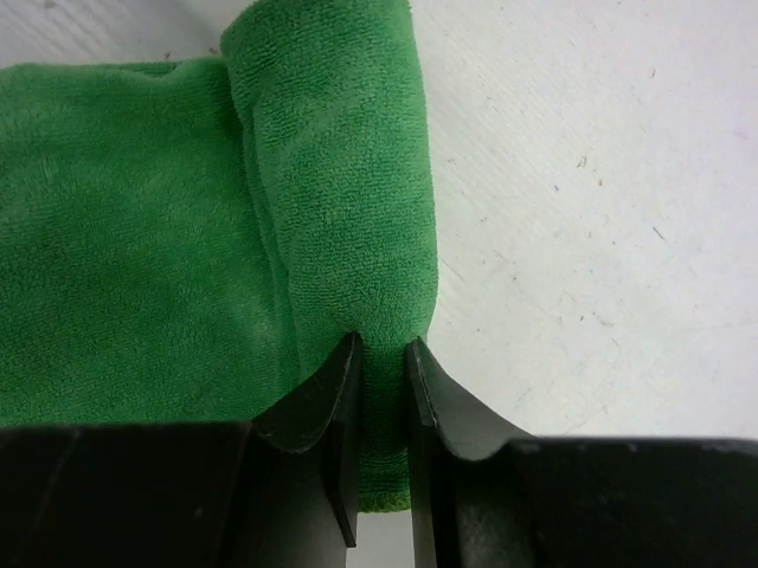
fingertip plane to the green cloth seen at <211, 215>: 4.1 cm
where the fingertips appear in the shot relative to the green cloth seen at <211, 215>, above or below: Below
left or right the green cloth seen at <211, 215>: Left
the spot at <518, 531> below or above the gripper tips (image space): Below
